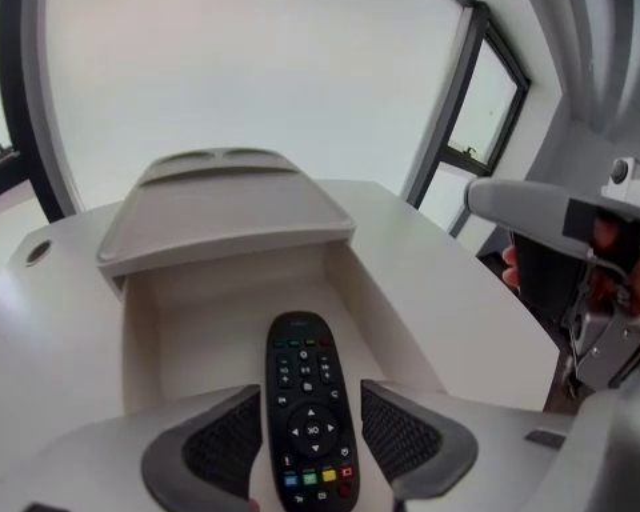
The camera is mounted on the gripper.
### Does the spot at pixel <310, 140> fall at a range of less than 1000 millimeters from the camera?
Yes.

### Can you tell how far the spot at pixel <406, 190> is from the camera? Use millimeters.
1175 millimeters.

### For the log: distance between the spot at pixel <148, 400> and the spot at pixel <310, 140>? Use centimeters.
88.0 centimeters.

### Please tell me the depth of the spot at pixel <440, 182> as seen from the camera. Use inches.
50.6 inches.

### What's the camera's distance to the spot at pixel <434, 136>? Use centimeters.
96.4 centimeters.

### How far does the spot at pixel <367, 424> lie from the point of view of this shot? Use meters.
0.074 meters.

